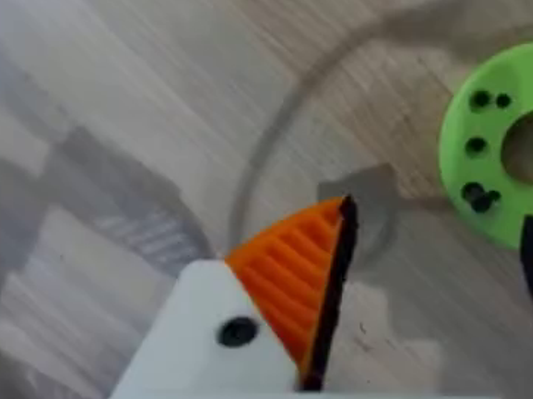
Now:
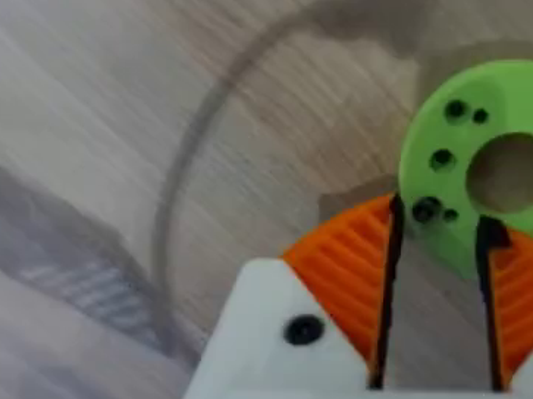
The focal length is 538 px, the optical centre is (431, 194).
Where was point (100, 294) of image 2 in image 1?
[160, 241]
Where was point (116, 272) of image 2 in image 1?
[174, 221]
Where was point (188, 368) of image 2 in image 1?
hidden
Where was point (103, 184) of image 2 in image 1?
[167, 142]
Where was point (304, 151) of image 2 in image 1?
[344, 113]
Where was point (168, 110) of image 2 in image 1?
[224, 75]
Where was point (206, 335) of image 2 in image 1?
hidden
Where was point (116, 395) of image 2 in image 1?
hidden
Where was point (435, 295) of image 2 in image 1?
[463, 251]
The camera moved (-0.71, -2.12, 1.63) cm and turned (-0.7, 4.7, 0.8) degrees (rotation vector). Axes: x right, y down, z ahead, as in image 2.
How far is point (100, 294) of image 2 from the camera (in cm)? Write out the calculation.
Same point in image 1: (160, 241)
Lens distortion: small
Without the rotation = (160, 241) rotated by (0.7, -4.7, -0.8) degrees = (103, 241)
Parallax in y = 241 − 294 = -53 px
Pixels from centre = 241 − 194 = 47 px
Depth = (focal length × move down − pixels from centre × move ahead) ÷ parallax = (538 × (-2.12) − 47 × 1.63) ÷ (-53) = (-1140.56 − 76.61) ÷ (-53) = -1217.17 ÷ (-53) = 23.0 cm
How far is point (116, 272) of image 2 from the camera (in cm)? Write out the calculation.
Same point in image 1: (174, 221)
Lens distortion: small
Without the rotation = (174, 221) rotated by (0.7, -4.7, -0.8) degrees = (118, 220)
Parallax in y = 220 − 272 = -52 px
Pixels from centre = 220 − 194 = 26 px
Depth = (focal length × move down − pixels from centre × move ahead) ÷ parallax = (538 × (-2.12) − 26 × 1.63) ÷ (-52) = (-1140.56 − 42.38) ÷ (-52) = -1182.94 ÷ (-52) = 22.7 cm
